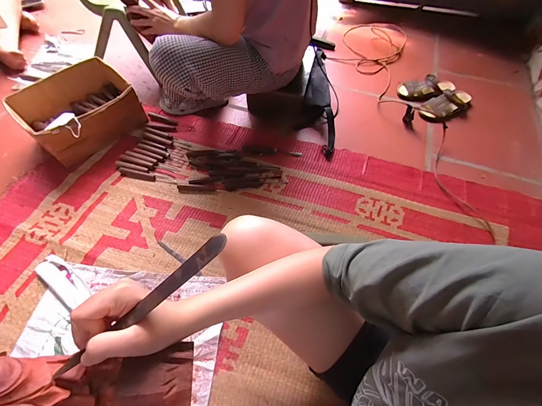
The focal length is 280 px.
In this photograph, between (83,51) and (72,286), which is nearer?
(72,286)

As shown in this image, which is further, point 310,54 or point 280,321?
point 310,54

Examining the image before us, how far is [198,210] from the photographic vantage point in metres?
0.84

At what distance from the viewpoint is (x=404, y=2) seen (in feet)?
4.31

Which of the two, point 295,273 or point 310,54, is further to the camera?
point 310,54

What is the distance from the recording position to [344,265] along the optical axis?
0.33 meters

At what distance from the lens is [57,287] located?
71.1 centimetres

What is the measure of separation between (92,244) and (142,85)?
0.69 meters

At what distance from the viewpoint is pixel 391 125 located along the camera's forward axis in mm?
1084

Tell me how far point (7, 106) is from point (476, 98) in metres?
1.64

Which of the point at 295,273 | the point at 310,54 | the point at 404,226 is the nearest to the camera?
the point at 295,273

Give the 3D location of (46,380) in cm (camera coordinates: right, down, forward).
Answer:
(-20.1, 15.9, 24.7)

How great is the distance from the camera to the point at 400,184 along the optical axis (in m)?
0.91

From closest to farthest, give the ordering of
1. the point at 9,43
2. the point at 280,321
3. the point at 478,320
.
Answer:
the point at 478,320 → the point at 280,321 → the point at 9,43

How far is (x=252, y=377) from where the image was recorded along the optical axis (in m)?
0.62

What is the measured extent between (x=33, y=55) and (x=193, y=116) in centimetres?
82.5

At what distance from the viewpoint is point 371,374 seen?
0.33 m

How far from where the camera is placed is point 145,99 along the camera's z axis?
1.09m

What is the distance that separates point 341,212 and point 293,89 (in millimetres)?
520

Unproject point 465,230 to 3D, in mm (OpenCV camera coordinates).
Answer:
(592, 82, 839)

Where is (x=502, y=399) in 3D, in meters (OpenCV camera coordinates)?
(0.156, 0.132, 0.187)

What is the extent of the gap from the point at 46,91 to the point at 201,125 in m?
0.52

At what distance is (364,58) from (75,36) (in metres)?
1.34
